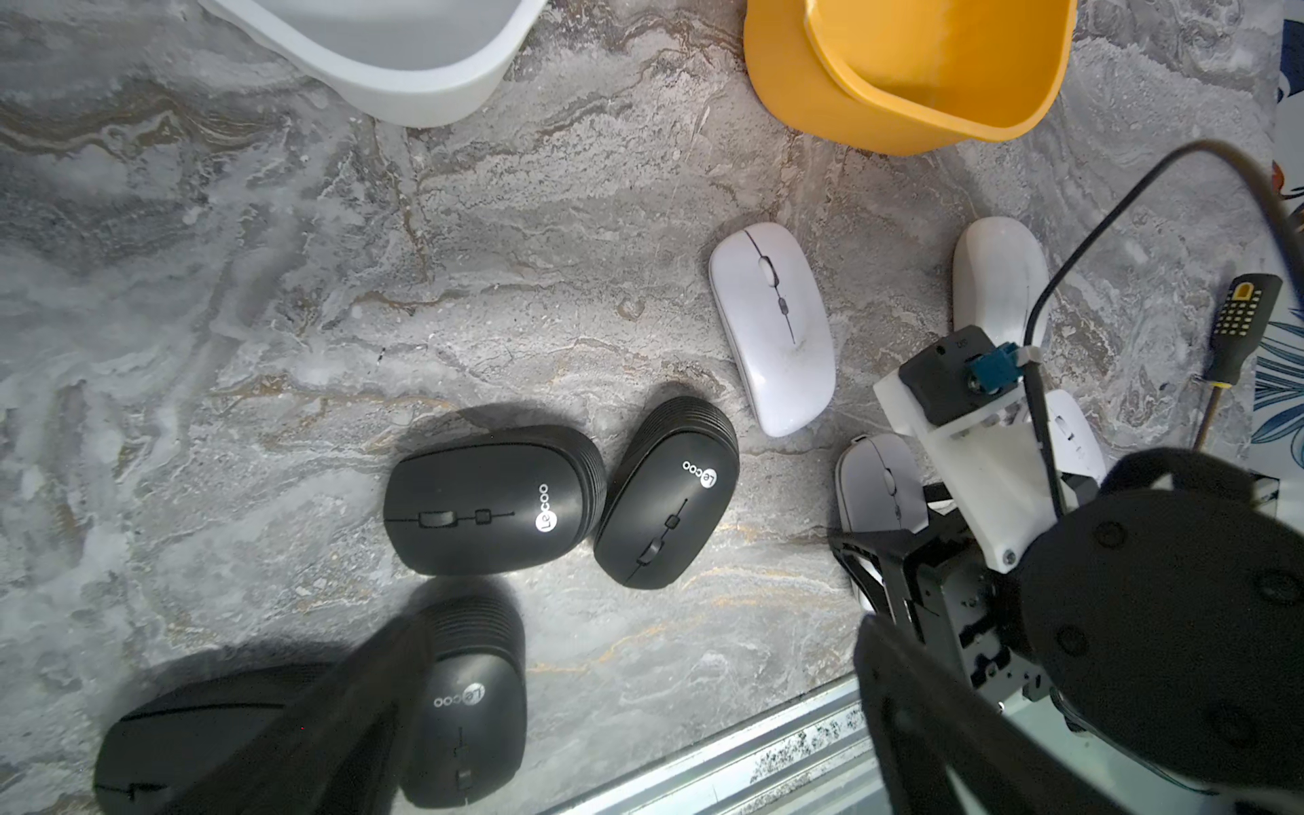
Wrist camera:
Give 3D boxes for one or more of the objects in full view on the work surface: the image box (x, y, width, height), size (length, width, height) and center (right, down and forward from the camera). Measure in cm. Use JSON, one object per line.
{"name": "black computer mouse", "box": [383, 426, 223, 149], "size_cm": [9.3, 5.6, 3.2], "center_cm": [-7.0, 3.7, 20.9]}
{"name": "black computer mouse", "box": [594, 396, 146, 193], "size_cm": [9.3, 5.5, 3.2], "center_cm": [0.5, 3.9, 23.7]}

